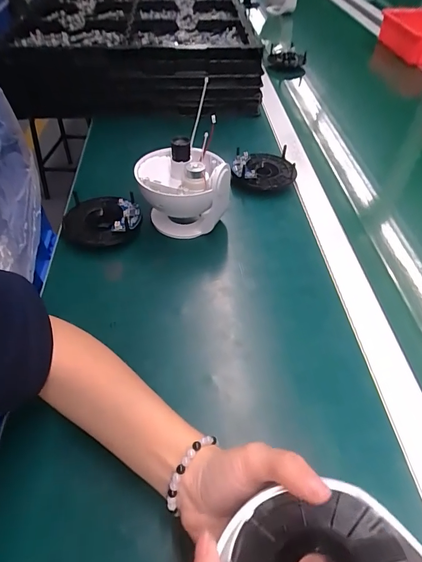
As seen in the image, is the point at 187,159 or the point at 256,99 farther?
the point at 256,99

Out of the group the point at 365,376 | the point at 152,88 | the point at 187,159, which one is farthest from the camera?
the point at 152,88

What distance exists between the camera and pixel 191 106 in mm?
720

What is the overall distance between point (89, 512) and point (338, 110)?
1.062 meters

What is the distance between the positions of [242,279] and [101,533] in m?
0.285

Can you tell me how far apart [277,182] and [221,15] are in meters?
0.493

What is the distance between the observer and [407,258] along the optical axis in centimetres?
46.6

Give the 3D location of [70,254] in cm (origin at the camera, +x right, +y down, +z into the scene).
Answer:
(-17.6, -3.4, 46.6)

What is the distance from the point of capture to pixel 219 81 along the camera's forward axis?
690mm

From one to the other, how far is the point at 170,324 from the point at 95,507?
0.604ft

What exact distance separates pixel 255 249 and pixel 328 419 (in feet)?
0.740

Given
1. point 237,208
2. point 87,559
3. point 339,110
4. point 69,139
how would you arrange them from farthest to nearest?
point 69,139, point 339,110, point 237,208, point 87,559

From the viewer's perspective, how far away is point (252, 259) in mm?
468

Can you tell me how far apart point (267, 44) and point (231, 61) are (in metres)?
0.742

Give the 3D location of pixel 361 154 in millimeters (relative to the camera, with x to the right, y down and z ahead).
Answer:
(447, -376, 1105)

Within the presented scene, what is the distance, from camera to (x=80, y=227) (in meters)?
0.489

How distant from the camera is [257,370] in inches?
14.52

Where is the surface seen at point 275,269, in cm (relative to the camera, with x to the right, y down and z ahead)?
(8.0, -1.5, 45.8)

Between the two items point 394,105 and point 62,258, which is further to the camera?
point 394,105

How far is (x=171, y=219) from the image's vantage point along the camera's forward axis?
498 mm

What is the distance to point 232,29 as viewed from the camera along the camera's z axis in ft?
2.501

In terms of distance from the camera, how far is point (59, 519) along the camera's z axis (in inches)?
11.20

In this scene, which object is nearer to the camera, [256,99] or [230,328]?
[230,328]
